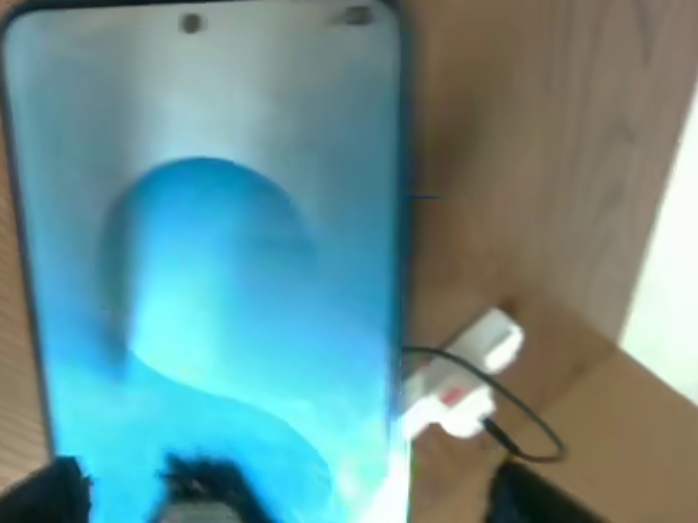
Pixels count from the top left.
Q: in the gripper frame, how should the end effector translate to align with the phone @ x=206, y=105?
1.4 centimetres left and 5.8 centimetres up to line up with the phone @ x=206, y=105.
The phone @ x=206, y=105 — how far ahead of the fingertips along the approach axis?
About 3.2 centimetres along the axis.
